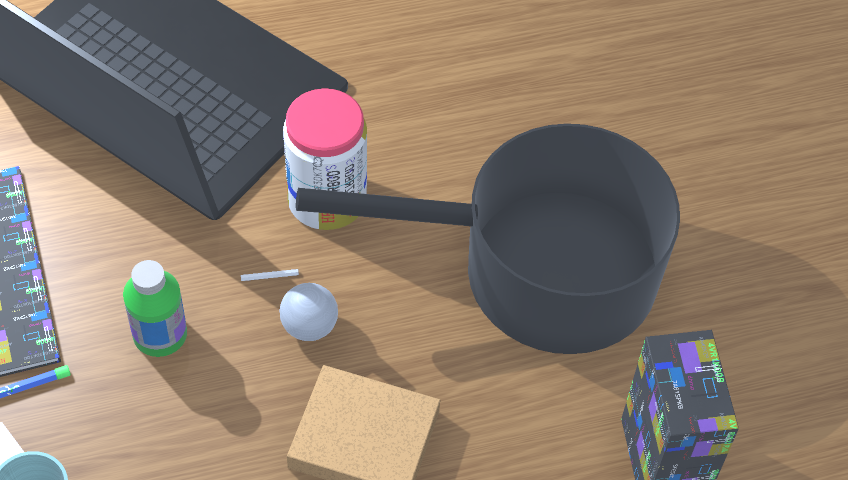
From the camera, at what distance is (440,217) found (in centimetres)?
152.5

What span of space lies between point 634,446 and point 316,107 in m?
0.444

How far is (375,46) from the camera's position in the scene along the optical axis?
1.787 metres

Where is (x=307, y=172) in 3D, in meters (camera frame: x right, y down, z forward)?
(-0.114, -0.066, 1.566)

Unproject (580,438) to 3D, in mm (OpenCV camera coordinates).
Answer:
(149, 189, 1530)

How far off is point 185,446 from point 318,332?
0.542 ft

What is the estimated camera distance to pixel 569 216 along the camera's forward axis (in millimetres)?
1665

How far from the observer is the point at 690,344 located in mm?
1406

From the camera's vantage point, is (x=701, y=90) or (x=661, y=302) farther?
(x=701, y=90)

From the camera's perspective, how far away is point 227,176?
65.70 inches

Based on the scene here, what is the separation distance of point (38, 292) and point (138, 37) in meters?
0.335

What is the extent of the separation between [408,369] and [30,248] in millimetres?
401

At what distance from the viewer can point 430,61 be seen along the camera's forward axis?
177.8 centimetres

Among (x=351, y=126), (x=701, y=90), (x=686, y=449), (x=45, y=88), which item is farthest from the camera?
(x=701, y=90)

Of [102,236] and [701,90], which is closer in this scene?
[102,236]

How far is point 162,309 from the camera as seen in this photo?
1500 mm

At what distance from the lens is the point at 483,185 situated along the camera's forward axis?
158.3 centimetres
